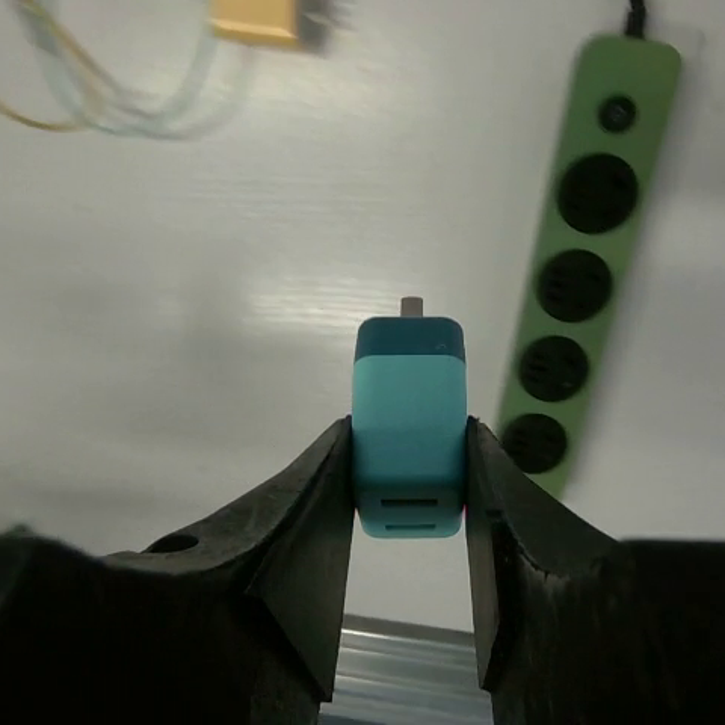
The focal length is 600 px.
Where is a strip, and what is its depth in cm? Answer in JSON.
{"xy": [577, 272], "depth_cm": 29.5}
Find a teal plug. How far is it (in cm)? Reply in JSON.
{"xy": [410, 416], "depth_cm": 13.1}
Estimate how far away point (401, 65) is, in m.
0.31
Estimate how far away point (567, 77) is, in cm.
29.4
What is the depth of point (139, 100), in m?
0.34
